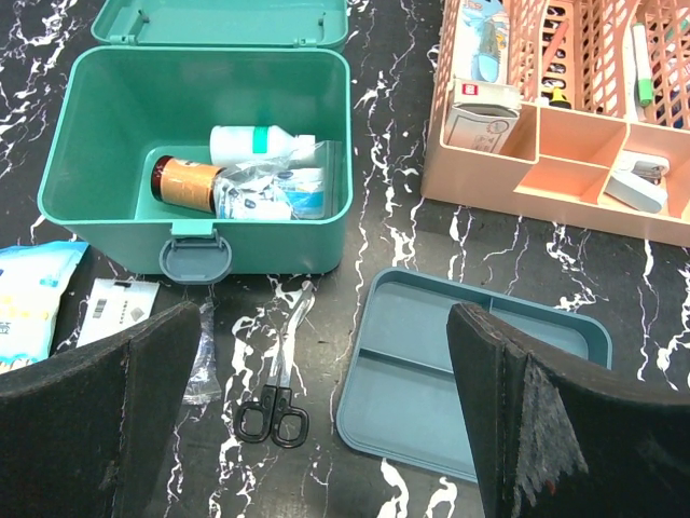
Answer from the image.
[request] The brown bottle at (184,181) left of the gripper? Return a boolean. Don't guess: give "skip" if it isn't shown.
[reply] True
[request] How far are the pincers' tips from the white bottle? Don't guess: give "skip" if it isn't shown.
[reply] 0.292 m
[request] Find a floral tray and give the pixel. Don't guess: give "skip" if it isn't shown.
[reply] skip
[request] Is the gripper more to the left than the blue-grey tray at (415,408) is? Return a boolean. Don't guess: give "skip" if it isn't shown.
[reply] True
